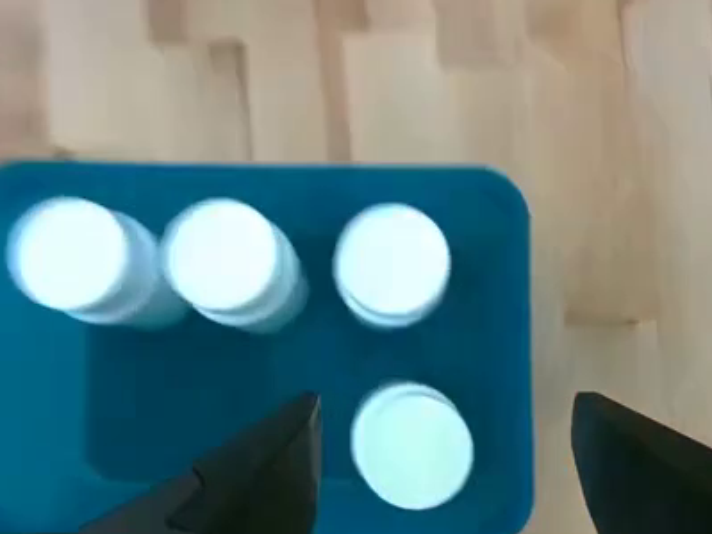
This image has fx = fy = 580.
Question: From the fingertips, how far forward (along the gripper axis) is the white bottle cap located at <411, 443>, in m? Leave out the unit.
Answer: 0.058

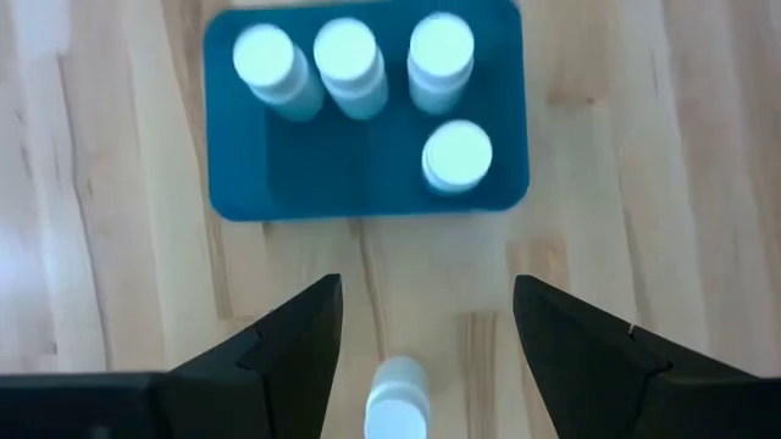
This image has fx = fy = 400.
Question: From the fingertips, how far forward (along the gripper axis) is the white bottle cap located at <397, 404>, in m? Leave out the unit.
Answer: 0.076

